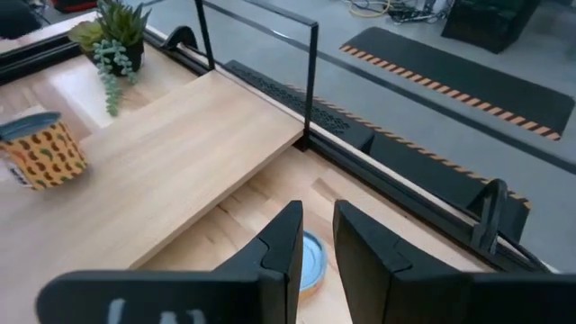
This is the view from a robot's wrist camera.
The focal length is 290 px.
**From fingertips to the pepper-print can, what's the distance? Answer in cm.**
30.8 cm.

